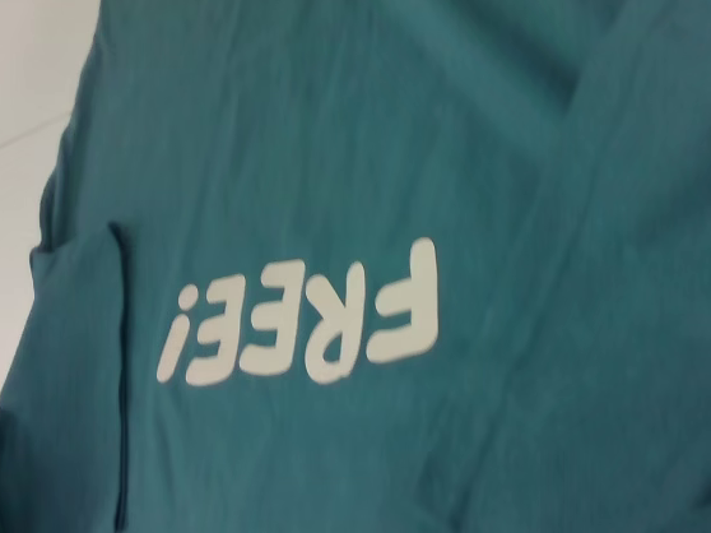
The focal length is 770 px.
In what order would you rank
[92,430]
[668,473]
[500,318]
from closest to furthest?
[668,473], [500,318], [92,430]

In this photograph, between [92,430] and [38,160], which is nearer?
[92,430]

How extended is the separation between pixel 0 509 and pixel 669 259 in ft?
1.30

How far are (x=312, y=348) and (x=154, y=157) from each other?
0.708 feet

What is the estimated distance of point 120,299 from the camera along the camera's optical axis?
1.485 ft

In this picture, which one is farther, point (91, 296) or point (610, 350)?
point (91, 296)

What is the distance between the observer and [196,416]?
0.37 metres

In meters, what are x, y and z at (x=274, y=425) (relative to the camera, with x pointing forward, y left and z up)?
(0.334, 0.035, -0.069)

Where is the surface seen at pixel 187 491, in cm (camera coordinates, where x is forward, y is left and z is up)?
(35.7, 7.7, -10.3)

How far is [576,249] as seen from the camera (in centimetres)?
26.0

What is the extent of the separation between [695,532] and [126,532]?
0.27 metres

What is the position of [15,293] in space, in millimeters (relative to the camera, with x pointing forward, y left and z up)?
(567, 245, -20)

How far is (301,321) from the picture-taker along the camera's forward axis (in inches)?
13.62

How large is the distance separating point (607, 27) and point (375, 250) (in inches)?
4.92

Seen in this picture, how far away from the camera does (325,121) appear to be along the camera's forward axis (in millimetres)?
383

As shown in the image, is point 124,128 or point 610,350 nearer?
point 610,350

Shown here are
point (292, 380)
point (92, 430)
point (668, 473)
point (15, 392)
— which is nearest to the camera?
point (668, 473)

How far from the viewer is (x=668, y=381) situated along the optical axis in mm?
225

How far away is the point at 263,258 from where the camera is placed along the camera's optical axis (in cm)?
38.1

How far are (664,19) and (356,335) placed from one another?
163mm

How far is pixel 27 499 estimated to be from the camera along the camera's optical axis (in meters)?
0.44

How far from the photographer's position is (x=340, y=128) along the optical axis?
1.226ft

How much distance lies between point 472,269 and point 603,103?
75mm
